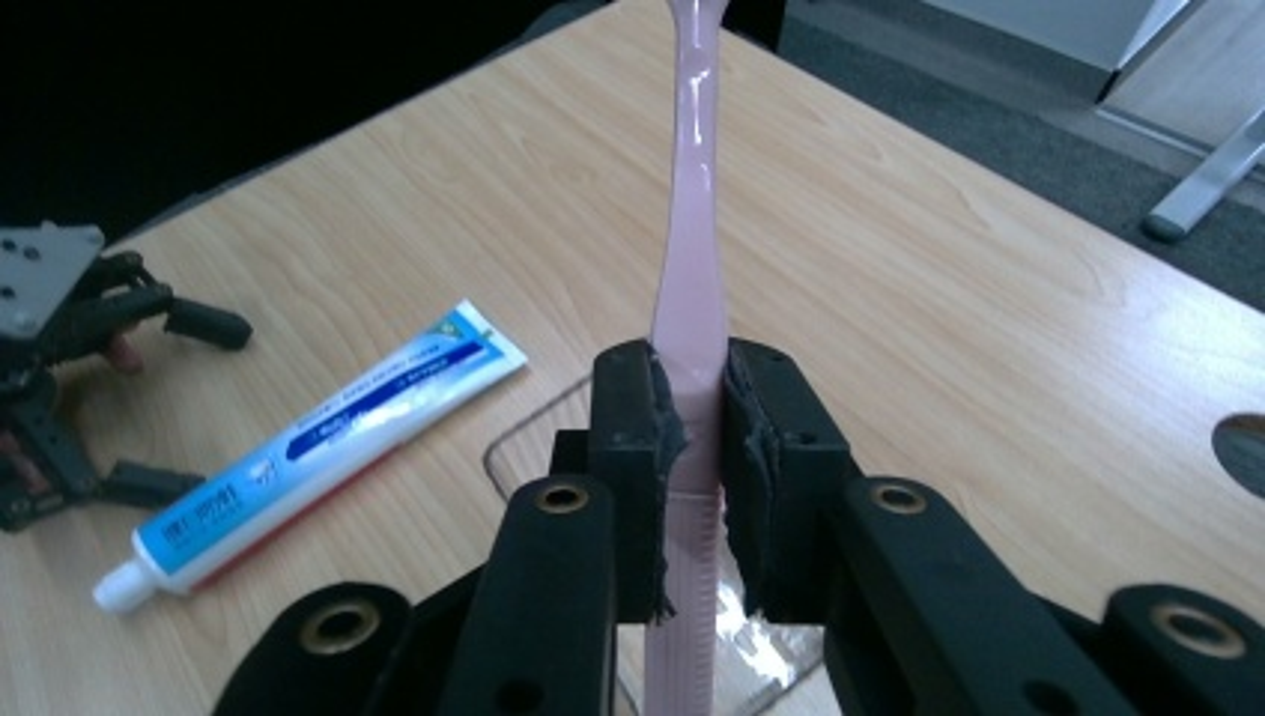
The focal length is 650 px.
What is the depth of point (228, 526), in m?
0.285
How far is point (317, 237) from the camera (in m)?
0.429
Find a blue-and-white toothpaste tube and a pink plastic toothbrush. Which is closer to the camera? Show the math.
Blue-and-white toothpaste tube: at (457, 356), depth ≈ 34.4 cm
Pink plastic toothbrush: at (690, 326), depth ≈ 9.2 cm
Depths: 9.2 < 34.4
Closer to the camera: pink plastic toothbrush
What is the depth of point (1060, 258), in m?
0.374
